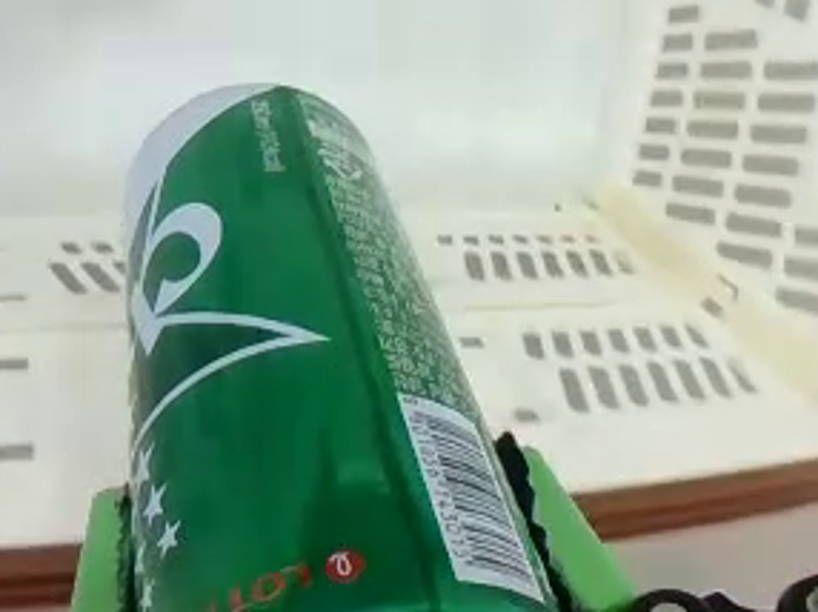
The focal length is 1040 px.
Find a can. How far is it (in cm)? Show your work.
Location: (316, 427)
Edge pixels: (131, 516), (487, 433)
Size in pixels = sqrt((487 - 131)^2 + (516 - 433)^2) = 366 px
True size: about 5.1 cm
Depth = focal length * true size / size in pixels = 1040 * 5.1 / 366 = 14.5 cm
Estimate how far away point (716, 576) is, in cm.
61.6
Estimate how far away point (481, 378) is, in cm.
31.7
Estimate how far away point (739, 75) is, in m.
0.356
